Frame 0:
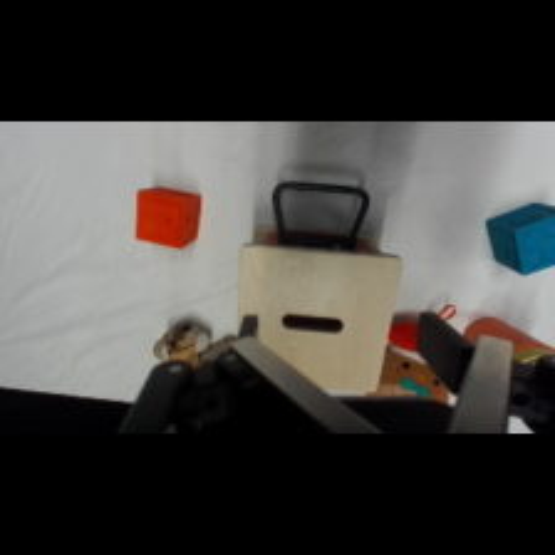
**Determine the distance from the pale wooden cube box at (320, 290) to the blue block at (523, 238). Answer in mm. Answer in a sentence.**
The segment joining the pale wooden cube box at (320, 290) and the blue block at (523, 238) has a length of 233 mm.

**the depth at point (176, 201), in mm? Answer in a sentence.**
The camera sees point (176, 201) at a depth of 334 mm.

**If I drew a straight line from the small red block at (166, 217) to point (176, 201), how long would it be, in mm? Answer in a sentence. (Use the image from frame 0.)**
The small red block at (166, 217) and point (176, 201) are 22 mm apart.

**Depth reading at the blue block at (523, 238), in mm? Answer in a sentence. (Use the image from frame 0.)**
From the lens, the blue block at (523, 238) is about 325 mm away.

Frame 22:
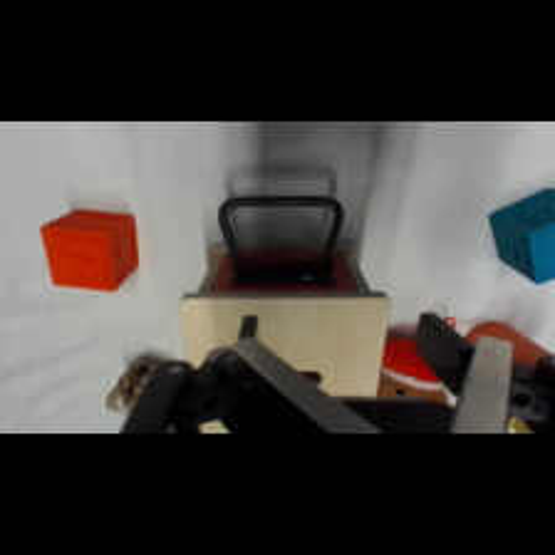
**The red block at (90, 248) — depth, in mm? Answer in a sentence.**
As far as I can tell, the red block at (90, 248) is 262 mm from the camera.

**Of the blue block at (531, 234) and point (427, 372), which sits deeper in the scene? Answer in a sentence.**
Between the blue block at (531, 234) and point (427, 372), the more distant from the lens is point (427, 372).

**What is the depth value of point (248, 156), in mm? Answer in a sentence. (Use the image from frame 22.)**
From where the picture was taken, point (248, 156) is about 275 mm away.

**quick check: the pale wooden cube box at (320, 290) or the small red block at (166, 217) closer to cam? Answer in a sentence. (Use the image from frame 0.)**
Comparing the pale wooden cube box at (320, 290) and the small red block at (166, 217), the smaller distance from the camera belongs to the pale wooden cube box.

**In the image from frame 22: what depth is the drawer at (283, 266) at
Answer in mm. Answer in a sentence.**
The depth of the drawer at (283, 266) is 259 mm.

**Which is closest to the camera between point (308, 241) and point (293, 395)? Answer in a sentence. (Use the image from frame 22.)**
Of the two, point (308, 241) and point (293, 395), the one nearest the camera is point (293, 395).

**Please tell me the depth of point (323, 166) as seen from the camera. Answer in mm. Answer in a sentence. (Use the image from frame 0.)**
As far as I can tell, point (323, 166) is 360 mm from the camera.

